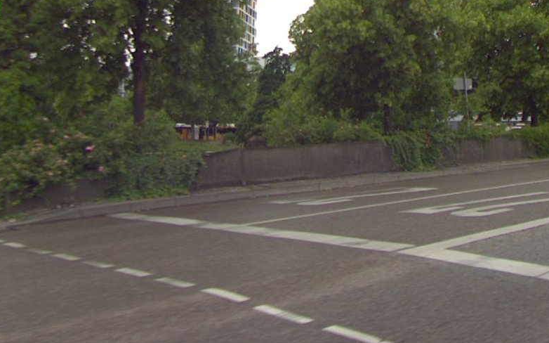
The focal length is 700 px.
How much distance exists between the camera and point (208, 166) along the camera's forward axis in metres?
14.6

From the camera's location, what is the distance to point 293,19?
22.7 metres

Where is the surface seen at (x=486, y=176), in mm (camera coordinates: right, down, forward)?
(5171, 93, 17635)

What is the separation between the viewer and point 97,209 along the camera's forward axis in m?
12.0

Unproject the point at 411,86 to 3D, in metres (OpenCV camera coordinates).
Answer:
(3.83, -2.31, 19.76)

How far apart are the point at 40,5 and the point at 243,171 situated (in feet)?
17.9

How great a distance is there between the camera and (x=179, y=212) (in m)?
11.6

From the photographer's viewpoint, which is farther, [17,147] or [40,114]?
[40,114]

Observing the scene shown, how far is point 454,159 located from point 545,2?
10.1m

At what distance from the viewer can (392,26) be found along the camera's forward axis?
18.6 m

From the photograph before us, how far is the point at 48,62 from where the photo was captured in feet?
45.4

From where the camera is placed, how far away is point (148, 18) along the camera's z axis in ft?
46.5

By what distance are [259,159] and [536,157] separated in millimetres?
12083

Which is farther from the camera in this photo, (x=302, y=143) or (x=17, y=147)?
(x=302, y=143)

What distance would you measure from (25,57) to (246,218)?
5.64 metres

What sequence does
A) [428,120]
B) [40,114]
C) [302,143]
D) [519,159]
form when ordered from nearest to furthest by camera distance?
[40,114]
[302,143]
[428,120]
[519,159]

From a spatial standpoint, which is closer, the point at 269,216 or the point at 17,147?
the point at 269,216

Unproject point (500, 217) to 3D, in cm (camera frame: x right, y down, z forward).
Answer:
(301, 58, 973)

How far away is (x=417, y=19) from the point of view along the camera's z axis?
19450mm

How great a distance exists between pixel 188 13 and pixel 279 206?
4842mm

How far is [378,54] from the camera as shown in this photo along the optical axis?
1875cm

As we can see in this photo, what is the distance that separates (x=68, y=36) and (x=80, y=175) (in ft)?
11.8

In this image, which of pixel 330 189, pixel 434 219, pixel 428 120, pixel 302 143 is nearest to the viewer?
pixel 434 219
